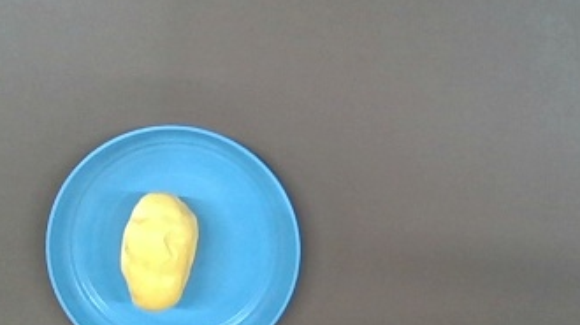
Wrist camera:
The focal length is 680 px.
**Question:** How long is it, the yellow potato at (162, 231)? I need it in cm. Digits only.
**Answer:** 8.6

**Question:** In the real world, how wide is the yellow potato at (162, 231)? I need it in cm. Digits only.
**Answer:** 5.3

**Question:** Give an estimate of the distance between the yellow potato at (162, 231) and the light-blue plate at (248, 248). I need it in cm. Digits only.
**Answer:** 8.4

